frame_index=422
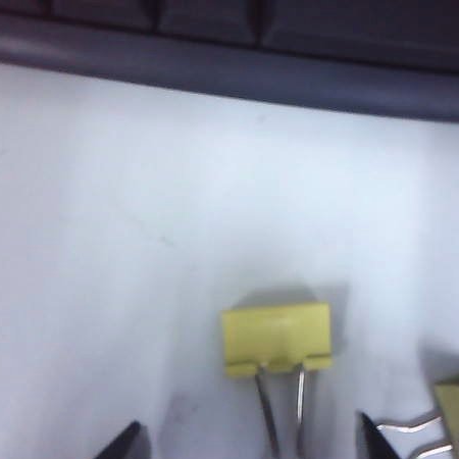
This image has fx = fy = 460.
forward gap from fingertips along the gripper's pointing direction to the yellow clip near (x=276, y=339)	17 mm
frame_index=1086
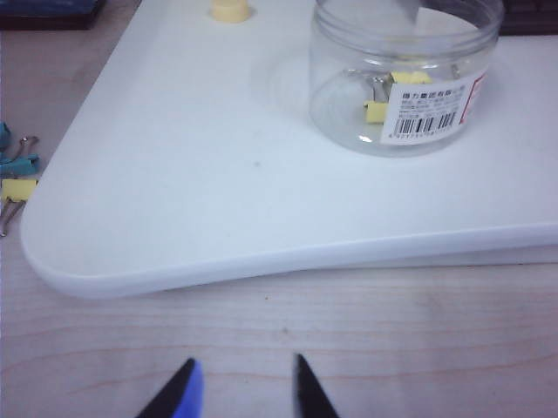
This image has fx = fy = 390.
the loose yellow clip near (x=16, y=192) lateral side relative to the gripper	left
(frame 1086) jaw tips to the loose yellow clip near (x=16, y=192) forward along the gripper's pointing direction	186 mm
